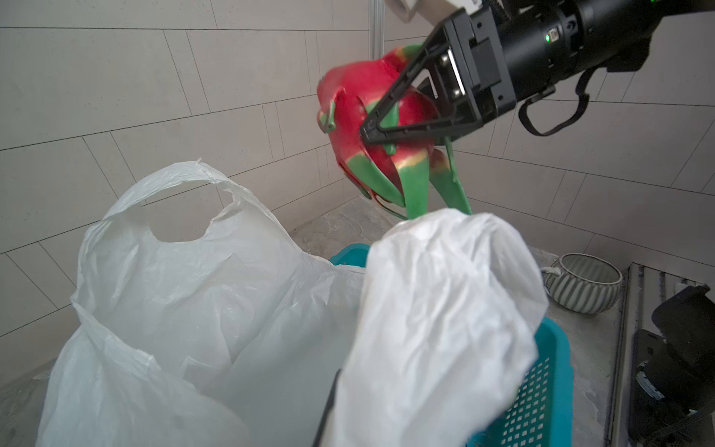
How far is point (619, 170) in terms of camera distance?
20.85 inches

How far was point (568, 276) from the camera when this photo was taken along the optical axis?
1.503ft

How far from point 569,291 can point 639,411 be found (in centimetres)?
17.6

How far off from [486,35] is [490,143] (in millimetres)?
588

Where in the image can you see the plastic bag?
(174,295)

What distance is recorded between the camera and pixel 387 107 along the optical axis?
192 mm

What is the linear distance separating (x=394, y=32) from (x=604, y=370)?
86.4 cm

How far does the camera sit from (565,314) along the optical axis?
0.482 meters

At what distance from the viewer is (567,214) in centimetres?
62.0

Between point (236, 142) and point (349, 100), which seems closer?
point (349, 100)

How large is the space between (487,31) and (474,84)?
0.031 metres

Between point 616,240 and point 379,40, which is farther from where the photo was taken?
point 379,40

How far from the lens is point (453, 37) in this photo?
6.89 inches

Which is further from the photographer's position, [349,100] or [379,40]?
[379,40]

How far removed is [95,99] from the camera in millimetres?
410

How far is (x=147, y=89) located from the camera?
45.2 cm

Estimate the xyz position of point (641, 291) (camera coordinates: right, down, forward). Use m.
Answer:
(0.589, 0.103, 0.498)

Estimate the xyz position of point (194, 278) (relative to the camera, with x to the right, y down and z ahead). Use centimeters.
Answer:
(-14.6, 3.8, 24.0)
